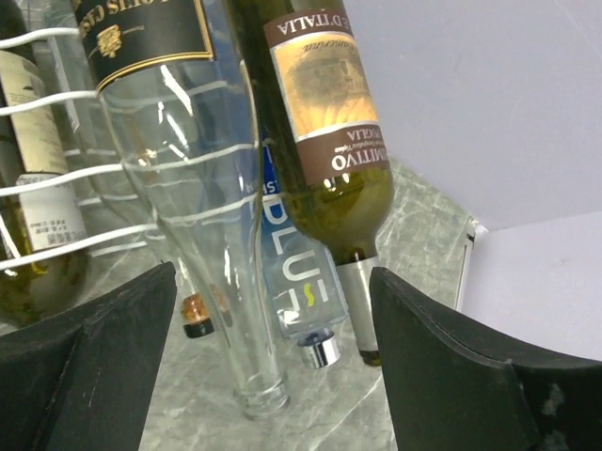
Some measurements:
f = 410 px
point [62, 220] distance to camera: 24.2 cm.
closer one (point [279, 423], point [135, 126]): Point [135, 126].
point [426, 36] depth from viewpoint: 36.6 cm.
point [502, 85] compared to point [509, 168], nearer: Point [502, 85].
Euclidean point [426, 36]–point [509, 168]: 20.3 cm.
